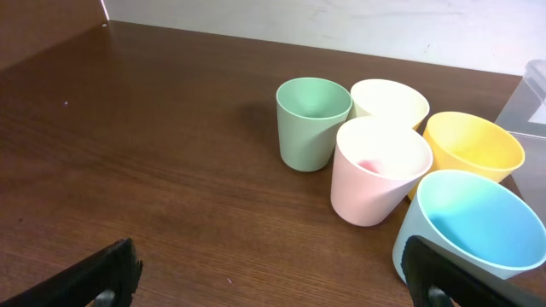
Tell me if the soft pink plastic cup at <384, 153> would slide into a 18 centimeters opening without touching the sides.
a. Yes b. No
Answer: a. Yes
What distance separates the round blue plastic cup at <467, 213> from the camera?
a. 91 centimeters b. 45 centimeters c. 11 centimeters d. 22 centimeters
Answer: d. 22 centimeters
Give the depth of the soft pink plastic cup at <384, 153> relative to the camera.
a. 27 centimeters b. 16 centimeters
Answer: a. 27 centimeters
